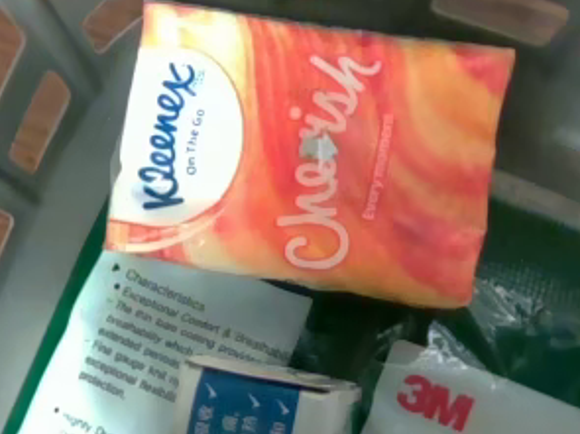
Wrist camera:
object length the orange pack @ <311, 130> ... 0.072 metres.
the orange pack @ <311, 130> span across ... 0.049 metres.
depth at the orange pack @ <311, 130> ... 0.123 metres.
